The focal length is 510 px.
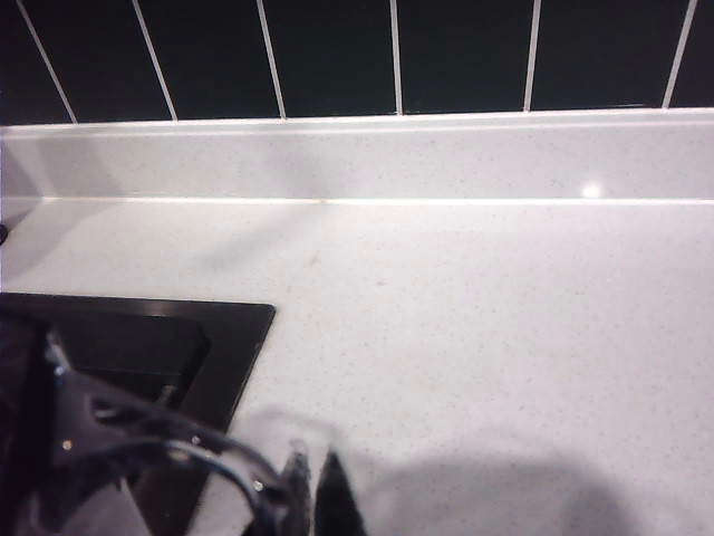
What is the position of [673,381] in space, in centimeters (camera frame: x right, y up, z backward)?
(13.2, -4.9, -21.7)

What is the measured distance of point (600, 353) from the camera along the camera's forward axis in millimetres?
233

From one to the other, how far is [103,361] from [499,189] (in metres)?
0.25

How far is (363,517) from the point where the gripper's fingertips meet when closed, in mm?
104

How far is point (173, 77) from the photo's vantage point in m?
0.33

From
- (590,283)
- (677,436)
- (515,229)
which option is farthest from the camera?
(515,229)

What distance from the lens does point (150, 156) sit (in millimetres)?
358

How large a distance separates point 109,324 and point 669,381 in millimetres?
270

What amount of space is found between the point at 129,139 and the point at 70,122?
0.05 meters

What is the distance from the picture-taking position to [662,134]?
0.29 m

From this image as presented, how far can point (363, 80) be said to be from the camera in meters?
0.31

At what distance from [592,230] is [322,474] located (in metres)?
0.21

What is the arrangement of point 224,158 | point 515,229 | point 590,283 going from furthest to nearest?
point 224,158
point 515,229
point 590,283

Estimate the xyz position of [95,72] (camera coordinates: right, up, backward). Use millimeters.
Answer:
(-178, 129, -338)

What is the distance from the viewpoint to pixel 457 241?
1.016 ft

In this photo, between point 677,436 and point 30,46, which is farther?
point 30,46

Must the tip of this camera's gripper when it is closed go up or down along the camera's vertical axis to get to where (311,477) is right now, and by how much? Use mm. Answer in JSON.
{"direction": "down", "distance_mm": 45}

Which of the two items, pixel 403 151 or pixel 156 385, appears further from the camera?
pixel 403 151

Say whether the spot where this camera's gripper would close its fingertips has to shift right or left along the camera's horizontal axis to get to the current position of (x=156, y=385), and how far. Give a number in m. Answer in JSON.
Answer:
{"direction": "left", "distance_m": 0.089}

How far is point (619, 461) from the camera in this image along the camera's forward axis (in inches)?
7.56

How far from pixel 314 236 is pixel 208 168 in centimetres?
9.5

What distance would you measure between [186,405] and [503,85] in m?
0.25

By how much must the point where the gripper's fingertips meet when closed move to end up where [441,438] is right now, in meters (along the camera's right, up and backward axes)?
(0.041, -0.033, -0.111)

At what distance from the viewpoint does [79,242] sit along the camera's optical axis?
1.142 ft

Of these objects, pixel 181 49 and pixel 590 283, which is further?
pixel 181 49

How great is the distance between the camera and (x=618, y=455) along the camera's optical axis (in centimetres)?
19.4

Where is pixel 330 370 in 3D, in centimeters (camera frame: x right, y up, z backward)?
(-1.5, -4.9, -24.0)
